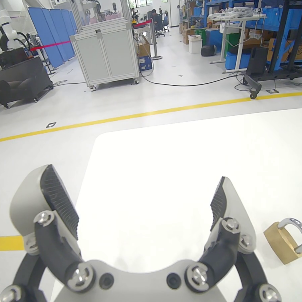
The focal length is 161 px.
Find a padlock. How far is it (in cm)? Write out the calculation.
Position in the image: (286, 240)
Opposite edges: (279, 221), (300, 257)
Size in the image = √((300 - 279)² + (257 - 221)²) = 42 px
Real size ≈ 4.7 cm
Depth = focal length × real size / size in the image = 161 × 4.7 / 42 = 18.0 cm
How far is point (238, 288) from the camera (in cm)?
18.3
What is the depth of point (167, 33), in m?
6.495
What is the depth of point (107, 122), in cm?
212.8
